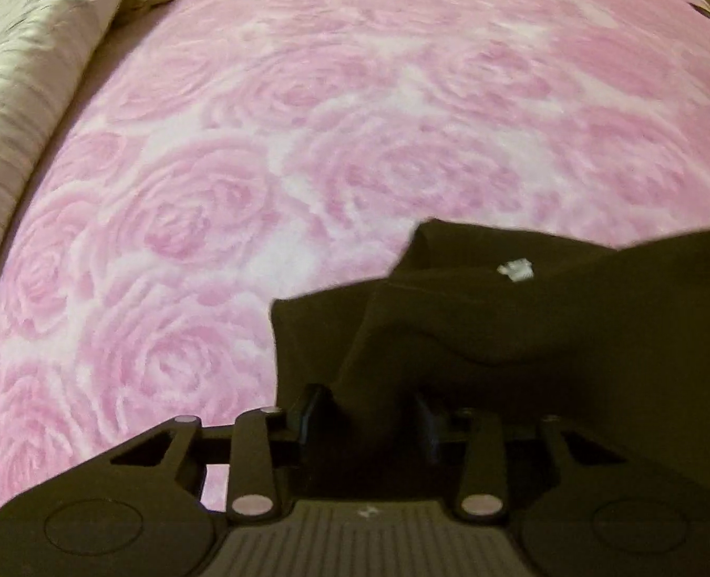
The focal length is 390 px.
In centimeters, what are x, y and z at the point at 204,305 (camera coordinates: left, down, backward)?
(8.4, 0.9, -20.7)

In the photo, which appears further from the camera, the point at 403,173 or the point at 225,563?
the point at 403,173

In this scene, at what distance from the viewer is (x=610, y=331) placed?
152mm

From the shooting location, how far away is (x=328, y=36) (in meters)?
0.29

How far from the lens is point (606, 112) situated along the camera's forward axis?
0.744 feet

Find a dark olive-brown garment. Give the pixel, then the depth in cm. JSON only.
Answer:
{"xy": [586, 331], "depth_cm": 15.3}

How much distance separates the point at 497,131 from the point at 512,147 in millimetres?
16

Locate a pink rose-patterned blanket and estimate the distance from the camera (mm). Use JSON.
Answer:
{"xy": [323, 147], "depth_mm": 240}

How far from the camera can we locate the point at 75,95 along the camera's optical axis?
0.32 m

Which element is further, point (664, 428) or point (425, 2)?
point (425, 2)

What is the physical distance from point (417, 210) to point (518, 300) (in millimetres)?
84

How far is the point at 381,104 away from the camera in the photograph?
25.0 centimetres

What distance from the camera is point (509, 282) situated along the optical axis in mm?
158

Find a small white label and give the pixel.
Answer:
(516, 270)

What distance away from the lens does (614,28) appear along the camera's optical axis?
0.27 meters

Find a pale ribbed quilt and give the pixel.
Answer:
(2, 121)

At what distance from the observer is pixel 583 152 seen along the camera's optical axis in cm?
21.6

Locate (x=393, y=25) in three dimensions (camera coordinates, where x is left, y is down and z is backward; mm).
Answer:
(-31, -236, -291)

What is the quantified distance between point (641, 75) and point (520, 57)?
12.1 cm

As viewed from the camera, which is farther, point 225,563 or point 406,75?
point 406,75

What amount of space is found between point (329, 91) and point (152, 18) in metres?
0.33
